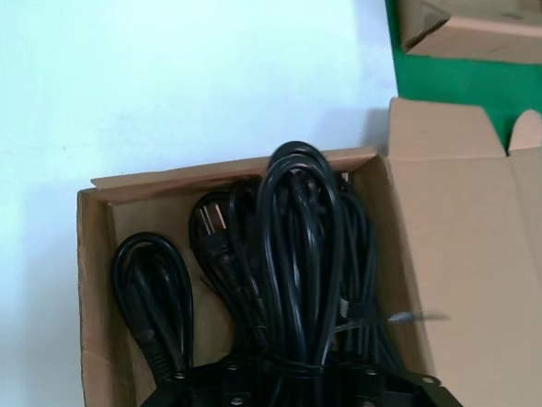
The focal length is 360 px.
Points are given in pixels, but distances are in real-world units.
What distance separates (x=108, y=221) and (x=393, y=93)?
0.248m

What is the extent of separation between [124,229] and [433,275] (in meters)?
0.215

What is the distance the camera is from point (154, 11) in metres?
0.268

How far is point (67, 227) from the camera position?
9.21 inches

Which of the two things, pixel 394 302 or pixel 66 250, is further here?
pixel 394 302

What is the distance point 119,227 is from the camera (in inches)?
9.31

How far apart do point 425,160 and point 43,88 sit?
27.5cm

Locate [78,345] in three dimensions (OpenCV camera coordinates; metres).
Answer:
(-0.122, 0.090, 0.225)

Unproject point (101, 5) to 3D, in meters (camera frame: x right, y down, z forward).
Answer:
(-0.123, -0.144, 0.259)

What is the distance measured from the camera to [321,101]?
0.955ft

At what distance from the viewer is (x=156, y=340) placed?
210 mm

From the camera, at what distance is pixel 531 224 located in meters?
0.339

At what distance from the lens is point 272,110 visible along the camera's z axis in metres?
0.279

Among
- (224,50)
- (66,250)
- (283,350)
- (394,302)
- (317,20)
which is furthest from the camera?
(317,20)

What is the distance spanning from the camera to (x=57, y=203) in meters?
0.234

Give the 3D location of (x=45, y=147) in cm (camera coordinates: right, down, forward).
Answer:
(-15.0, -3.7, 23.8)

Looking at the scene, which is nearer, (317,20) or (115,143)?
(115,143)

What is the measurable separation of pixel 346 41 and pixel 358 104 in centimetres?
5.6

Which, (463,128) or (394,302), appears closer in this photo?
(394,302)

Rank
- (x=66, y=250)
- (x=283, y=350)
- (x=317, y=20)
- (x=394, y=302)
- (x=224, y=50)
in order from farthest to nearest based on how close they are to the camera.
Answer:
(x=317, y=20) → (x=224, y=50) → (x=394, y=302) → (x=66, y=250) → (x=283, y=350)

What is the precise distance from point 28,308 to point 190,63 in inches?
7.84

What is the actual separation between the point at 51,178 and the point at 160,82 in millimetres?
100

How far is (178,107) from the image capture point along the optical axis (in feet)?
0.862
